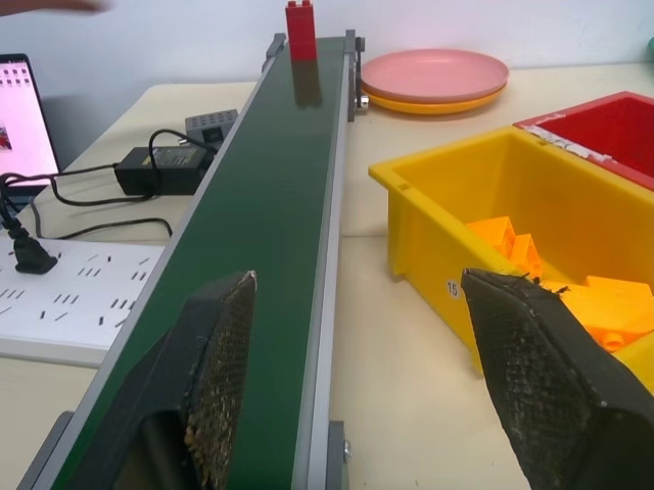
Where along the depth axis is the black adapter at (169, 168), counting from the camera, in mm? Somewhere near 398 mm.
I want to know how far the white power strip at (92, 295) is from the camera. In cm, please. It's 27.3 cm away.
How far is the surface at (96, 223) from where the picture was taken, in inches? It's about 15.4 in away.
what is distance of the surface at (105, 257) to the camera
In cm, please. Its depth is about 30.3 cm.
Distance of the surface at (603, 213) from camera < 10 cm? no
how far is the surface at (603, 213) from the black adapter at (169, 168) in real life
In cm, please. Around 36.5 cm, point to point.
